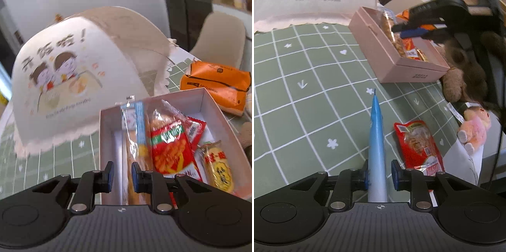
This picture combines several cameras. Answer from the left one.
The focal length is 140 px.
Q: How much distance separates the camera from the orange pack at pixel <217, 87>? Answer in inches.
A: ~9.7 inches.
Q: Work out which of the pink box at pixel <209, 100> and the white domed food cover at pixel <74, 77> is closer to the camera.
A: The pink box.
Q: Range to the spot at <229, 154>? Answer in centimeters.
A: ~18.1 centimeters.
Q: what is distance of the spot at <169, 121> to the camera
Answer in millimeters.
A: ~209 millimeters.
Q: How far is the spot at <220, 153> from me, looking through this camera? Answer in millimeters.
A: ~183 millimeters.
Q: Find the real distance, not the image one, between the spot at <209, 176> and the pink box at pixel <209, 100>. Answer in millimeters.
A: ~127 millimeters.
